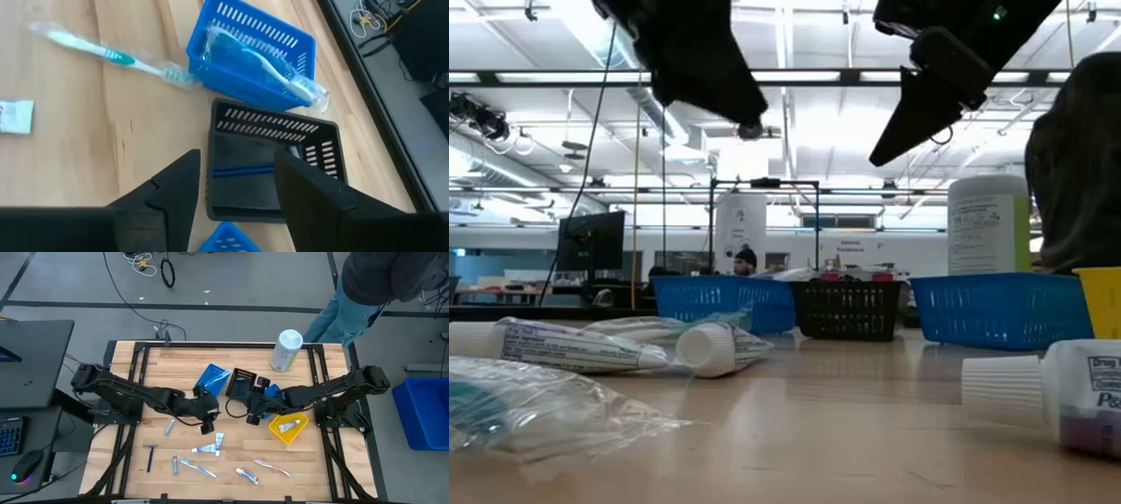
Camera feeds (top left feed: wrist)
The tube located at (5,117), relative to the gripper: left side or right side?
Left.

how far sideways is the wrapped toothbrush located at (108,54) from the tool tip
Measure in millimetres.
Left by 132 millimetres.

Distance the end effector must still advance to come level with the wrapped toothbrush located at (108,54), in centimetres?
About 18.1 centimetres.

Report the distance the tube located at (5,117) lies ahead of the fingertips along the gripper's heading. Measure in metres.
About 0.102 metres.

